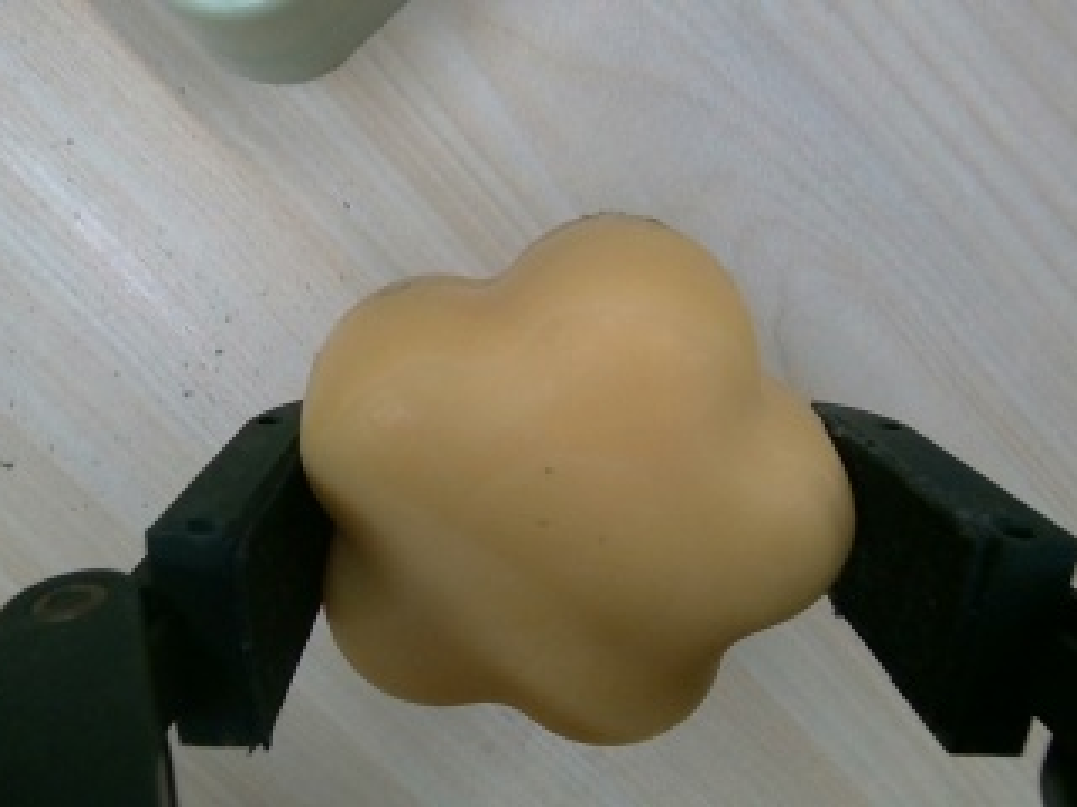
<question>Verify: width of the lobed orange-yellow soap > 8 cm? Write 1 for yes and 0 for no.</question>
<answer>0</answer>
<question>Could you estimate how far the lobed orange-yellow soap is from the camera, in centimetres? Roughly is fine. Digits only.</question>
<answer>7</answer>
